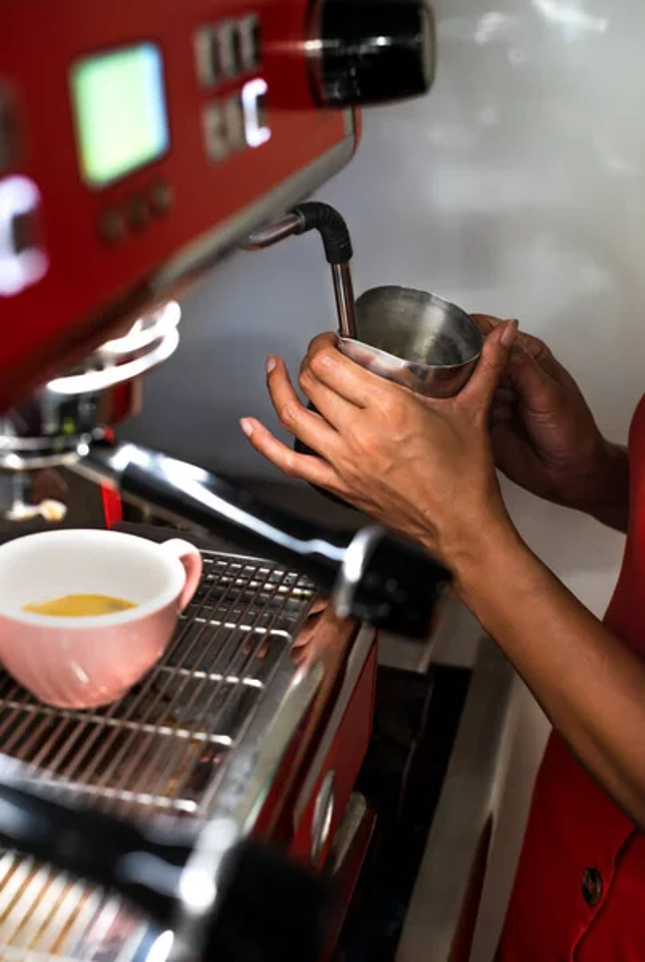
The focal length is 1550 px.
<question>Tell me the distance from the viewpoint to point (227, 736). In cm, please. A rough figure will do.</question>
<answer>85</answer>
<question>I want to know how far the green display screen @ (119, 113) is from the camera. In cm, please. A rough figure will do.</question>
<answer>67</answer>
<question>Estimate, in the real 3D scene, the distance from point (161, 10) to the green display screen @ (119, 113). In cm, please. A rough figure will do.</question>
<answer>6</answer>
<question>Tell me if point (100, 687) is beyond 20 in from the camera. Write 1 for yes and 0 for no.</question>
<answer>1</answer>
